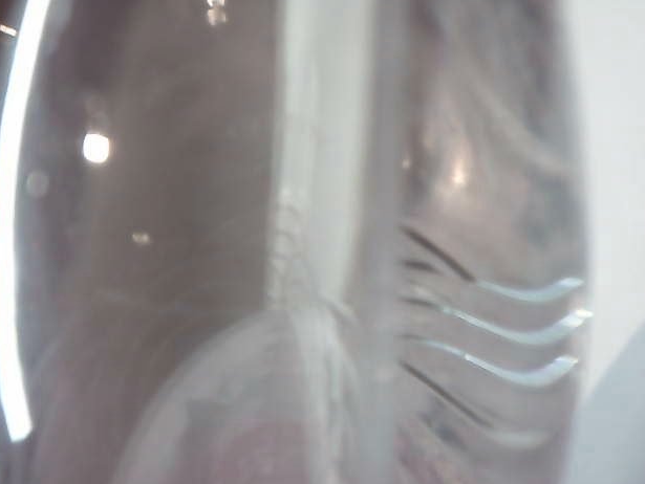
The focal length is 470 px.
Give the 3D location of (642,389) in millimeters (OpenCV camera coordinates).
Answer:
(102, 47, 150)

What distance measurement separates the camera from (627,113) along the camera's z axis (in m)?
0.15

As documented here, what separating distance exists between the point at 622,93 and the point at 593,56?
0.067 feet

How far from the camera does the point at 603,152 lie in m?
0.16

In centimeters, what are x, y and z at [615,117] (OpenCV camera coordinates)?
(9.6, -4.1, 15.5)

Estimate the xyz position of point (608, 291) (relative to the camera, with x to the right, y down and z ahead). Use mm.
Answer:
(98, 17, 161)

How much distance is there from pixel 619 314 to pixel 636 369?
1.8 cm

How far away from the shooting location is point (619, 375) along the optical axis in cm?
15.9

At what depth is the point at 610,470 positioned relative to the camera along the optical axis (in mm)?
163

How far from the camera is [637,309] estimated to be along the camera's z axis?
0.493ft

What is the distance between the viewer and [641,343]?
15.0cm

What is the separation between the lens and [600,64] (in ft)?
0.53

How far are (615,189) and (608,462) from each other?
0.313 ft

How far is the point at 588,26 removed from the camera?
0.16 metres

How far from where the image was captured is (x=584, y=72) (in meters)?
0.17
